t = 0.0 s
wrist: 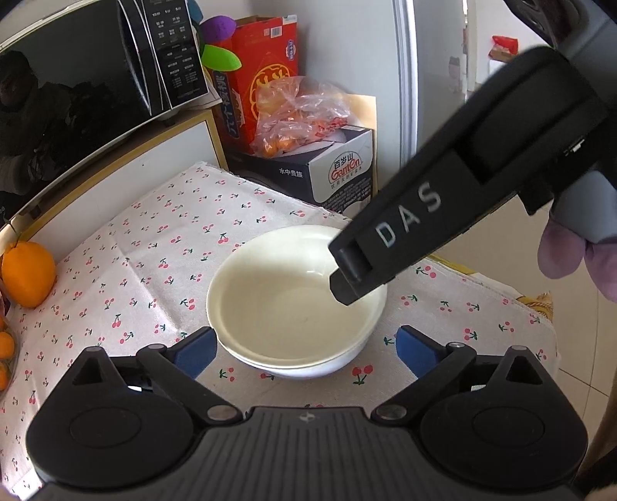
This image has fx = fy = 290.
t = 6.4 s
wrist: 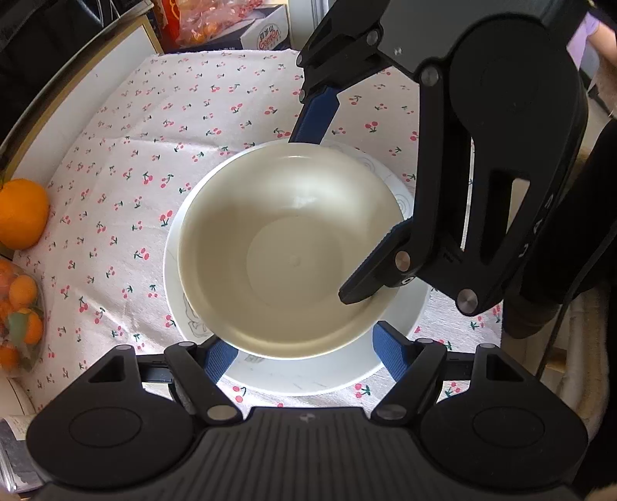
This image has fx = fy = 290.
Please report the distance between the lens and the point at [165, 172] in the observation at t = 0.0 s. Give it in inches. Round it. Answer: The image puts the point at [165, 172] in the observation at t = 0.0 s at a depth of 18 inches.
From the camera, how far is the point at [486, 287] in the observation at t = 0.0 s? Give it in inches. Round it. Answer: The z-distance from the camera to the point at [486, 287] in the observation at t = 0.0 s is 8 inches.
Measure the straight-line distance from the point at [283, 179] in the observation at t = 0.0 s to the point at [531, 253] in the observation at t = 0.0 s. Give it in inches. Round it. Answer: distance from the point at [283, 179] in the observation at t = 0.0 s to the point at [531, 253] in the observation at t = 0.0 s is roughly 29 inches
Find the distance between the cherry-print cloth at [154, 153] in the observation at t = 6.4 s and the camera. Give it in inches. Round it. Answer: Judging by eye, the cherry-print cloth at [154, 153] in the observation at t = 6.4 s is 10 inches from the camera.
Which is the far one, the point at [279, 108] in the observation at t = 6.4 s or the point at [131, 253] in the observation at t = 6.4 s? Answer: Of the point at [279, 108] in the observation at t = 6.4 s and the point at [131, 253] in the observation at t = 6.4 s, the one farther from the camera is the point at [279, 108] in the observation at t = 6.4 s.
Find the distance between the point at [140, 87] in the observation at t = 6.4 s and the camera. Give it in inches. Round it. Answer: The camera is separated from the point at [140, 87] in the observation at t = 6.4 s by 13 inches.
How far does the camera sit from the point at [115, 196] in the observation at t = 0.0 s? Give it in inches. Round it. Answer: From the lens, the point at [115, 196] in the observation at t = 0.0 s is about 16 inches away.
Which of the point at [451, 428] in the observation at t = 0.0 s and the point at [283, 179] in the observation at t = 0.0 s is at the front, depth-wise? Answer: The nearer to the camera, of the point at [451, 428] in the observation at t = 0.0 s and the point at [283, 179] in the observation at t = 0.0 s, is the point at [451, 428] in the observation at t = 0.0 s.
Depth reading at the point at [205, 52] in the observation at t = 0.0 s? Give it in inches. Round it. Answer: Measured from the camera, the point at [205, 52] in the observation at t = 0.0 s is 16 inches away.
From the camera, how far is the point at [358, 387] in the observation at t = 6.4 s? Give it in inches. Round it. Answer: The image puts the point at [358, 387] in the observation at t = 6.4 s at a depth of 7 inches.
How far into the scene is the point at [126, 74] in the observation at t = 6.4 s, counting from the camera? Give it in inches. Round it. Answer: The camera is separated from the point at [126, 74] in the observation at t = 6.4 s by 14 inches.
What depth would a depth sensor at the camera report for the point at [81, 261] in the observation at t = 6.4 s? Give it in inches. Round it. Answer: In camera coordinates, the point at [81, 261] in the observation at t = 6.4 s has a depth of 9 inches.
